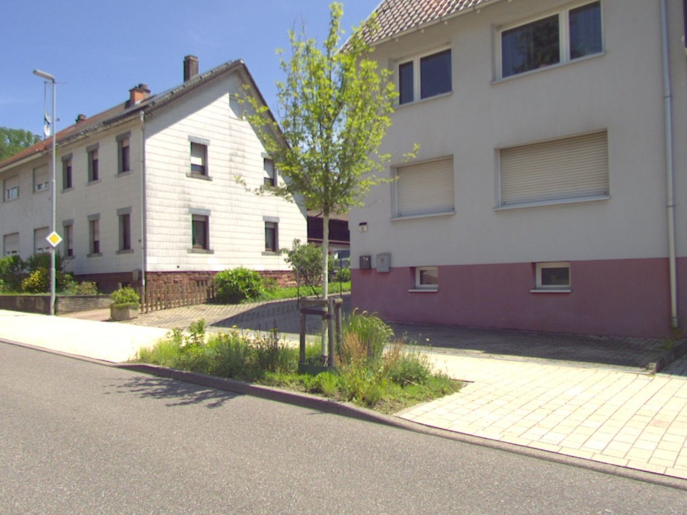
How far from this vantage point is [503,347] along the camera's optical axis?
960 centimetres

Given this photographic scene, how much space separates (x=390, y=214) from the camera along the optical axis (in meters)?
13.5

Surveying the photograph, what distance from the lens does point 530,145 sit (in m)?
11.7

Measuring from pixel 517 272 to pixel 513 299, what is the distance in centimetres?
56

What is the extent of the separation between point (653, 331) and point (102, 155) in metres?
20.7

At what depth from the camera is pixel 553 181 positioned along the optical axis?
11.4 metres

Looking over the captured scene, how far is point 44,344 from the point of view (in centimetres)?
1075

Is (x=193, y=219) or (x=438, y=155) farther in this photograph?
(x=193, y=219)

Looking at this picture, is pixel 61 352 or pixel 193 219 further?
pixel 193 219

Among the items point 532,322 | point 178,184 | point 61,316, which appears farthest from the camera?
point 178,184

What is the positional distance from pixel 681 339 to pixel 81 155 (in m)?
23.0

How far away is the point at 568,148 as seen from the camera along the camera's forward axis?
36.9 ft

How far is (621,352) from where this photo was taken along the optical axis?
8805 mm

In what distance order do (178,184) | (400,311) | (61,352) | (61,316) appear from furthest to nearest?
1. (178,184)
2. (61,316)
3. (400,311)
4. (61,352)

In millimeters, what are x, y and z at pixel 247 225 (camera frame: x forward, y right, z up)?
(24216, -4432, 1451)

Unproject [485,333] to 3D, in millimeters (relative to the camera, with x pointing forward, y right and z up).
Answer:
(11243, 2897, -1526)

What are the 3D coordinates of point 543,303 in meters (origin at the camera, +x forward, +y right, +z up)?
(11.17, 4.04, -0.90)

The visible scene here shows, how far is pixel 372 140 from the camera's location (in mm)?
6855

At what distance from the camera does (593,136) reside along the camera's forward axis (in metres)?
11.0

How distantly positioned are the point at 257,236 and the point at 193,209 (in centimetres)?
374

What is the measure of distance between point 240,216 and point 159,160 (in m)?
4.61

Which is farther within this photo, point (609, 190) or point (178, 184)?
point (178, 184)

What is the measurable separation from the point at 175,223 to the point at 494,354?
15502mm
